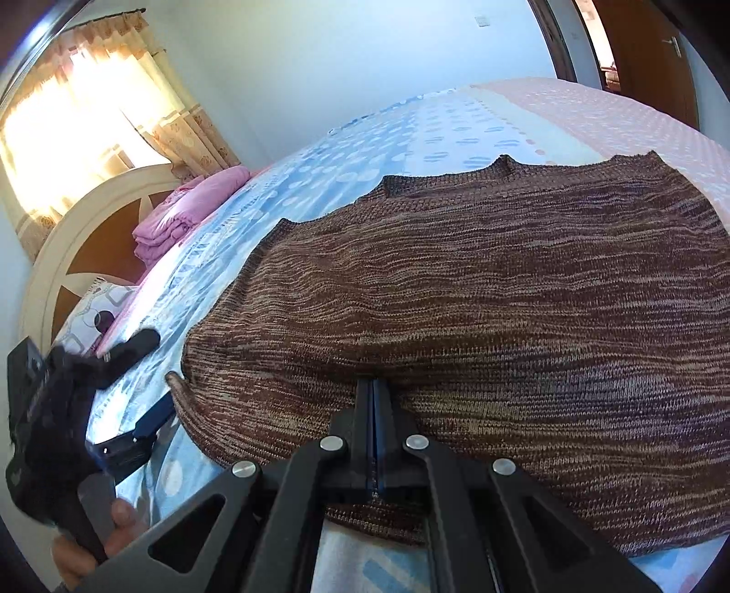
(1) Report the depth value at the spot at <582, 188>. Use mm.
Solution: Its depth is about 122mm.
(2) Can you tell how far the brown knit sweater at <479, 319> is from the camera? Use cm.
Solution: I'd say 9.9cm.
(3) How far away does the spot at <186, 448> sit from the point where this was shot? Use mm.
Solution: 145mm or so.
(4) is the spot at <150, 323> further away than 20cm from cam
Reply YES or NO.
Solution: YES.
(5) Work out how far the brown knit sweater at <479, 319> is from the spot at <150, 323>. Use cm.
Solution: The distance is about 50.5cm.
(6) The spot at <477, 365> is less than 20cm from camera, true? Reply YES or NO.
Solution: YES.
